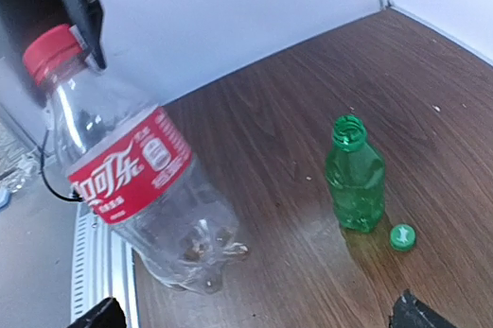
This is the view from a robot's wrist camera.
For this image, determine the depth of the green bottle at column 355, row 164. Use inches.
11 inches.
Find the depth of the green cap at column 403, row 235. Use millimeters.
328 millimeters.
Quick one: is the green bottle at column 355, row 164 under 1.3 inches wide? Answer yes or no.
No.
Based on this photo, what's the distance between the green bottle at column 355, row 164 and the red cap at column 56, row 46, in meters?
0.25 meters.
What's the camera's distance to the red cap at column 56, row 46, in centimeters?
12 centimeters.
